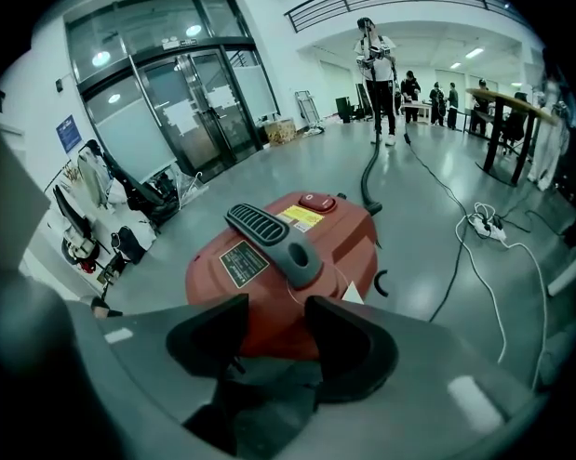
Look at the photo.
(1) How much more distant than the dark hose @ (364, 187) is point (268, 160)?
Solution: Depth-wise, point (268, 160) exceeds the dark hose @ (364, 187) by 124.9cm.
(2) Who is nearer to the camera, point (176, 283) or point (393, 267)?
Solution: Of point (176, 283) and point (393, 267), the shallower in depth is point (393, 267).
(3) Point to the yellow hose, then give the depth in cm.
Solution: This photo doesn't show any yellow hose.
